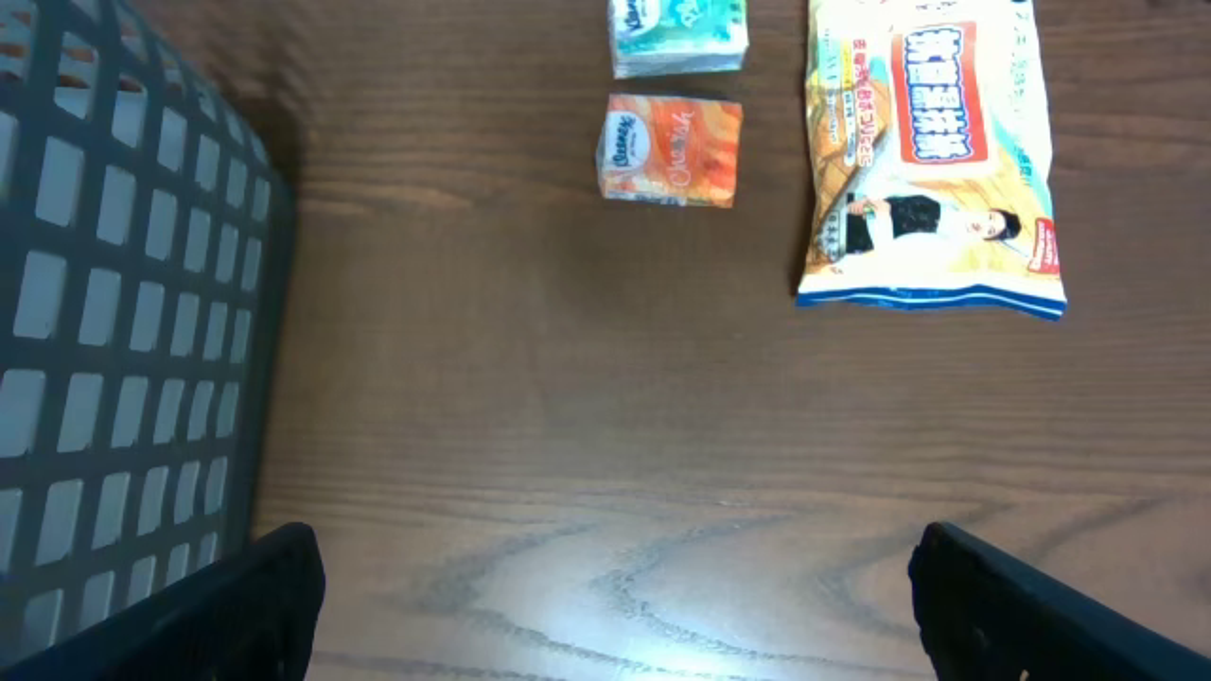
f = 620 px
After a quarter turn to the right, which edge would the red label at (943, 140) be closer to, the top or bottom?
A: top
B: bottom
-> B: bottom
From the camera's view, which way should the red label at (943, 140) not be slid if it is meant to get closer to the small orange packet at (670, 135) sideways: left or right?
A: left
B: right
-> B: right
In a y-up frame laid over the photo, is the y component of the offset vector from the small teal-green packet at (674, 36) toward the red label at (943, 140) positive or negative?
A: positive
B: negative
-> B: negative
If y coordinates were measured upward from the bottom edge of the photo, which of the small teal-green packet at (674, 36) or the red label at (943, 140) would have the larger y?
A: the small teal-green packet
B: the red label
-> A: the small teal-green packet
